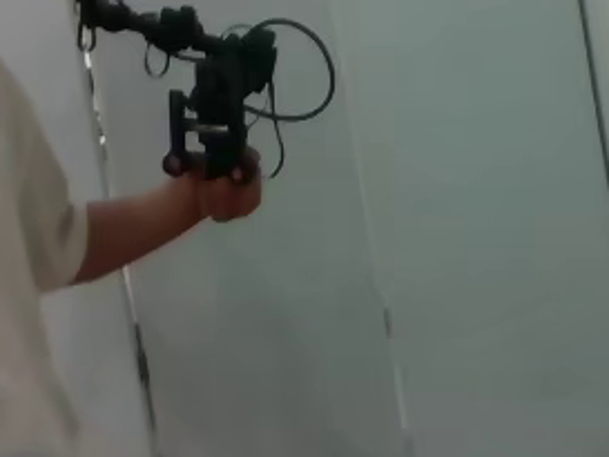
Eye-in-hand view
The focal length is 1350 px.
Question: In this picture, how far from the camera is the surface at (460, 150)? (in m) Just the number.
Answer: 2.11

Question: In this picture, how far from the camera is the surface at (442, 16)? (in m) Just the number.
Answer: 2.13

Question: In this picture, how far from the camera is the surface at (514, 108)? (in m) Just the number.
Answer: 2.11

Question: In this picture, how far from the camera is the surface at (326, 174)? (in m) Just the number.
Answer: 2.12

Question: In this picture, how far from the camera is the surface at (27, 344)? (in m) Just the number.
Answer: 1.37

Question: In this picture, how far from the camera is the surface at (471, 170)? (in m) Just the number.
Answer: 2.11

